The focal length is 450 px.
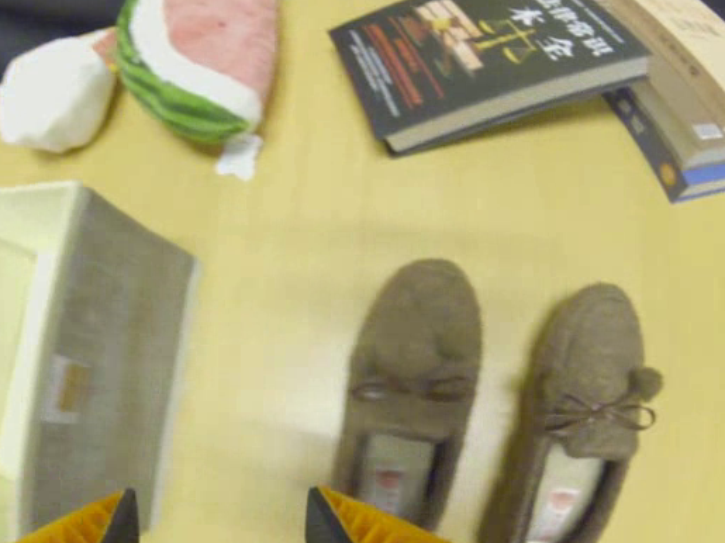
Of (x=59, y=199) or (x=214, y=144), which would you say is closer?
(x=59, y=199)

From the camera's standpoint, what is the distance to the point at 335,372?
0.32 meters

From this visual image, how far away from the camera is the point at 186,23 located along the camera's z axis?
312 millimetres

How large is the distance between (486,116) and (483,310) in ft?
0.58

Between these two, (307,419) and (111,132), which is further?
(111,132)

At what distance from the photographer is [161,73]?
31.4 cm

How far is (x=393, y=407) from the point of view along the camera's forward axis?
0.26 metres

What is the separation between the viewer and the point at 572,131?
384 mm

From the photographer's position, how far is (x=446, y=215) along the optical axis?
0.37 metres

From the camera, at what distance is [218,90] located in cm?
32.7

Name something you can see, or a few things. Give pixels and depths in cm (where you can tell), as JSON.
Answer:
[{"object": "dark book", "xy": [486, 52], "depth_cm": 33.3}, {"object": "plush watermelon slice", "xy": [202, 42], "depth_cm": 31.7}, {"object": "storage box", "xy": [21, 352]}]

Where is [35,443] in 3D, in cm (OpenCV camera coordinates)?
(-16.0, 10.2, 17.0)

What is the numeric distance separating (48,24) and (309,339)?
2.602 ft

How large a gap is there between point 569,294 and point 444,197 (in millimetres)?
136

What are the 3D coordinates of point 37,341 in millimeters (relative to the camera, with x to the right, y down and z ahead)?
(-158, 39, 179)

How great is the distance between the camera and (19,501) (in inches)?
5.96

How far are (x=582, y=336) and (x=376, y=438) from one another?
150mm

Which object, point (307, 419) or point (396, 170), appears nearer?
point (307, 419)
